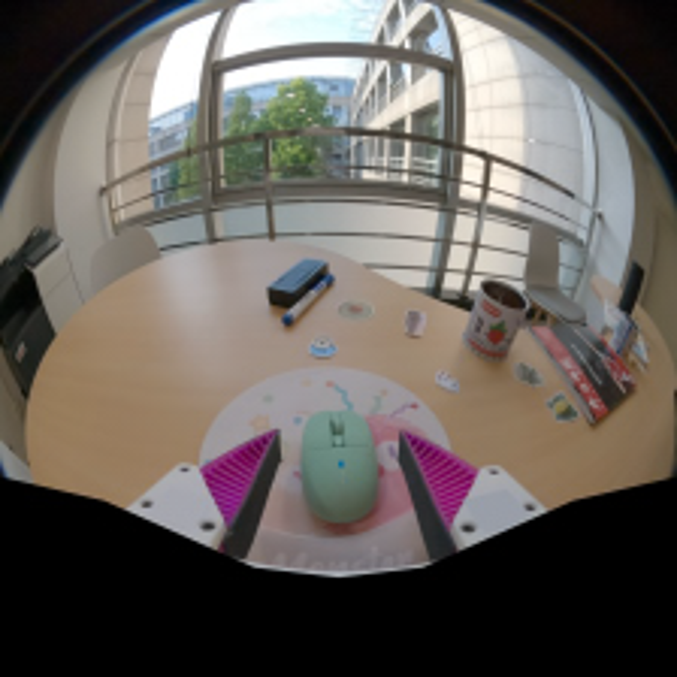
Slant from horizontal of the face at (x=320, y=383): 1°
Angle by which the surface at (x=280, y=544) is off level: 26°
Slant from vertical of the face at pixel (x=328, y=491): 70°
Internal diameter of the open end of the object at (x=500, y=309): 6.7 centimetres
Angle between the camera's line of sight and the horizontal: 39°
